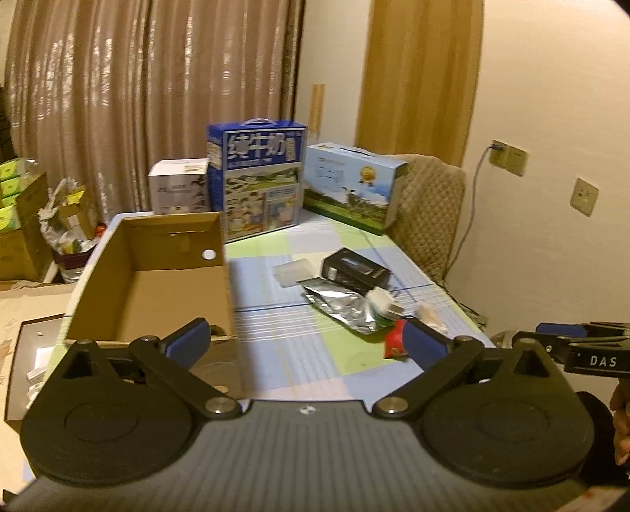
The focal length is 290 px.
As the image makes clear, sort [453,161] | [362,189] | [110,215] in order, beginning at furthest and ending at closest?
[110,215] → [453,161] → [362,189]

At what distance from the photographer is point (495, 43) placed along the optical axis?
73.6 cm

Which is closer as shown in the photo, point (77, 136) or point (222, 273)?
point (222, 273)

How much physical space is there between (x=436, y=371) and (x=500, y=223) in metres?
1.088

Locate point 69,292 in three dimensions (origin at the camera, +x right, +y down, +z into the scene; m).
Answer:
(-0.871, 0.161, 0.802)

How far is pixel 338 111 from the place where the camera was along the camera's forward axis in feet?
3.250

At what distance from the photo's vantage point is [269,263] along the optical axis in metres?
0.659

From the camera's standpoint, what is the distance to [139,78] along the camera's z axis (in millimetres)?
1171

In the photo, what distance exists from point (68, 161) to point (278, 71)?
1.347 m

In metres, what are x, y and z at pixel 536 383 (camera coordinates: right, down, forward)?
(0.061, 0.036, 0.054)

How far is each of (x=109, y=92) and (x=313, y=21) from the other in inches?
45.47

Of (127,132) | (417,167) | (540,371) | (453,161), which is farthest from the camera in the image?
(127,132)

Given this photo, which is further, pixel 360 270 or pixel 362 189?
pixel 362 189

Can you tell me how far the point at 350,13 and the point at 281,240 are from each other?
2.756ft

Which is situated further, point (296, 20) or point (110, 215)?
point (110, 215)

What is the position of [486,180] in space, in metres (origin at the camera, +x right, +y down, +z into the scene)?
(0.685, -0.260, 0.955)

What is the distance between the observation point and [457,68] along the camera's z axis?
0.840 meters

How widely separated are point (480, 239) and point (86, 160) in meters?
2.088

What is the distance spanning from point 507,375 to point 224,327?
0.466 m

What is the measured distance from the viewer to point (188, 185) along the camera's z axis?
614mm

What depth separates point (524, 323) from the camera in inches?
31.98

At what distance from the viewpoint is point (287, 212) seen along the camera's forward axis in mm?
782

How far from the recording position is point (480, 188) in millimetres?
989
